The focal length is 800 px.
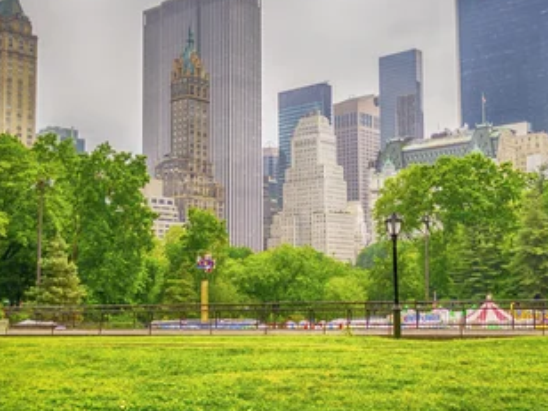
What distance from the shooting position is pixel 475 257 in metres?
57.9

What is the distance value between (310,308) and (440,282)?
3371 cm

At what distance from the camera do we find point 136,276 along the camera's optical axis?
5363 cm

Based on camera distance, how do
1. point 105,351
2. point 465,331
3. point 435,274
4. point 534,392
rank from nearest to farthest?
point 534,392
point 105,351
point 465,331
point 435,274

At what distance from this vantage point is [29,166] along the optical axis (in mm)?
48768

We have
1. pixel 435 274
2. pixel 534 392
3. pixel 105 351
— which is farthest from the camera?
pixel 435 274

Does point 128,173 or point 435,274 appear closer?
point 128,173

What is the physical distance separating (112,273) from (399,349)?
38.3m

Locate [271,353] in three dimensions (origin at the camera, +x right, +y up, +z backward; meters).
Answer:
(-0.05, -2.89, -15.78)

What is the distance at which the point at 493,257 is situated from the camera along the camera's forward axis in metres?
57.8

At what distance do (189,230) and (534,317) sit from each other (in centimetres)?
4001

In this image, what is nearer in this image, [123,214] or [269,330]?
[269,330]

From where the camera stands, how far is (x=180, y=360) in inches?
571

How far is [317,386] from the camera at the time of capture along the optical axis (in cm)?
1176

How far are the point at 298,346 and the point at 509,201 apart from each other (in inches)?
1809

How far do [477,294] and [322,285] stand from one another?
2351cm

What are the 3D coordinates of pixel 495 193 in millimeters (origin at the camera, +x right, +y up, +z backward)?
(16643, 930, -59781)

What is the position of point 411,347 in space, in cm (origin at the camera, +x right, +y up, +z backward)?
(294, -303, -1703)

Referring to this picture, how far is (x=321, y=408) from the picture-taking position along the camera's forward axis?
10.6m

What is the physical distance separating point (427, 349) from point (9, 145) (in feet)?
126

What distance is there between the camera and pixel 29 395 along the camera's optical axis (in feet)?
37.6

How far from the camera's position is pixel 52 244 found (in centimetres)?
4840

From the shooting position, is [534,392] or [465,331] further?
[465,331]
